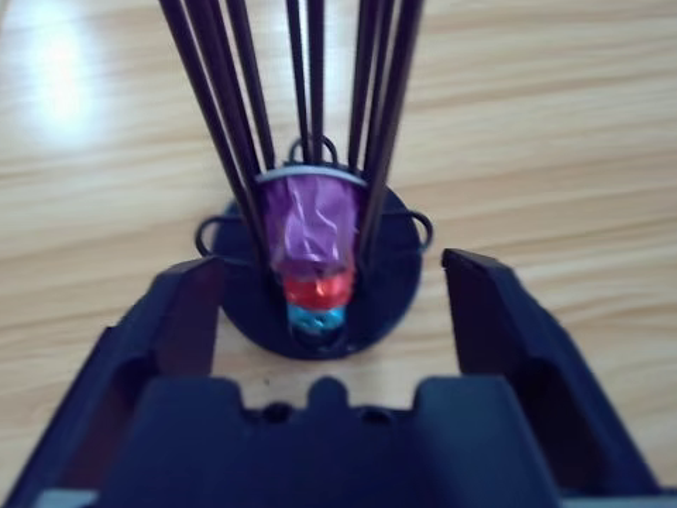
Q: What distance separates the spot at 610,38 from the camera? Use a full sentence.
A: The distance between the lens and the spot at 610,38 is 29.5 cm.
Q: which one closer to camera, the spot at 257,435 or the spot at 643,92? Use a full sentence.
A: In this photo, of the spot at 257,435 and the spot at 643,92, the one closer to the camera is the spot at 257,435.
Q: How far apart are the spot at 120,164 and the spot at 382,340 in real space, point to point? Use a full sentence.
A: From the spot at 120,164 to the spot at 382,340 it is 18.0 cm.
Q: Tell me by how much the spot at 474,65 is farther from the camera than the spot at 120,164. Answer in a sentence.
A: The depth of the spot at 474,65 minus the depth of the spot at 120,164 comes out to 3.8 cm.
